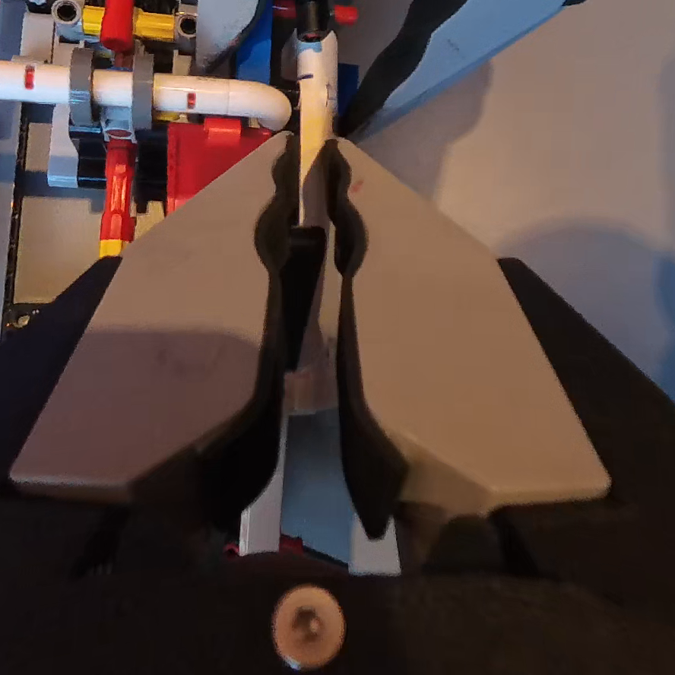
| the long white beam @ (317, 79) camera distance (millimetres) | 143 |
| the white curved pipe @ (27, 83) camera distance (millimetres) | 114 |
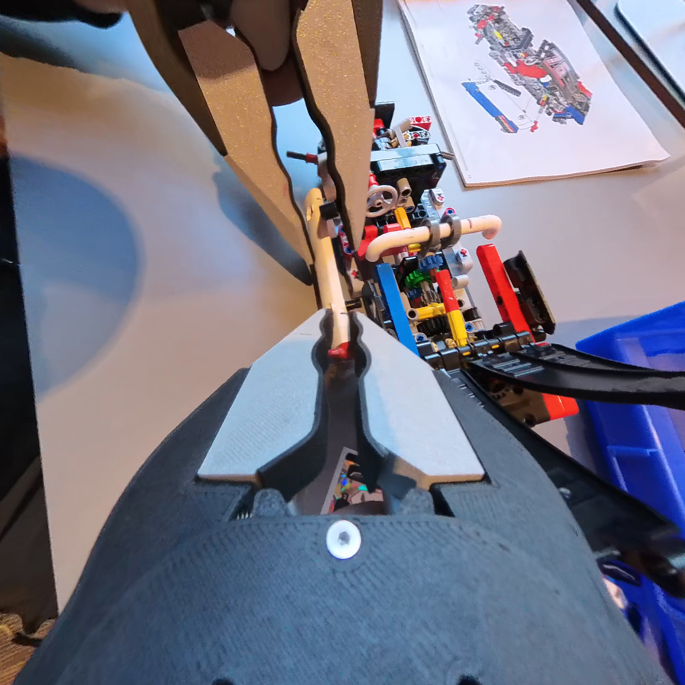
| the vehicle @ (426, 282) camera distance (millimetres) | 175 |
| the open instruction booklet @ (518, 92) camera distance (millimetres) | 276 |
